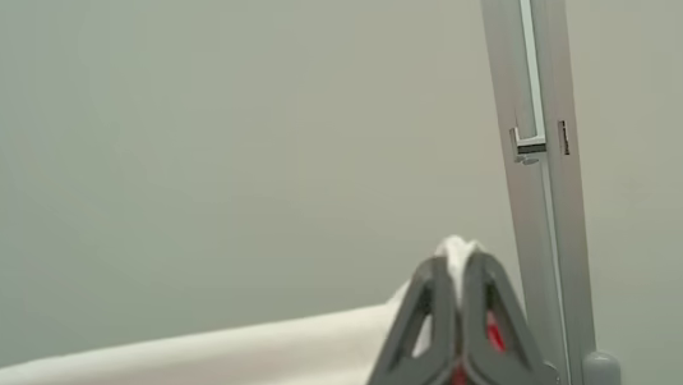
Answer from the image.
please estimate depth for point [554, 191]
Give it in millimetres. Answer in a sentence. Seen from the camera, point [554, 191] lies at a depth of 538 millimetres.
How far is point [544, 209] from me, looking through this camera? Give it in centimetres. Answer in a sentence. The camera sees point [544, 209] at a depth of 54.4 centimetres.
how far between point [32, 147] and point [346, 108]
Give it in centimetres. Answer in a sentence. The distance separating point [32, 147] and point [346, 108] is roughly 38.5 centimetres.
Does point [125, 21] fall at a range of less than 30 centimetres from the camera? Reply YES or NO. NO
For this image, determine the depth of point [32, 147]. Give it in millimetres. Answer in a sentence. The z-distance from the camera to point [32, 147] is 762 millimetres.
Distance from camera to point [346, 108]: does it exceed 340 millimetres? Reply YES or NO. YES
